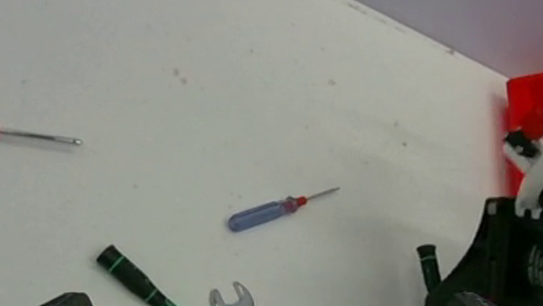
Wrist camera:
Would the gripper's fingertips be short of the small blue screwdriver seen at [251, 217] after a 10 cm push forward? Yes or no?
Yes

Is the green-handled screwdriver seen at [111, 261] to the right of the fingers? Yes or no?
No

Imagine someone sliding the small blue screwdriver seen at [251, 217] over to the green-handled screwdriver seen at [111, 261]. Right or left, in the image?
Left

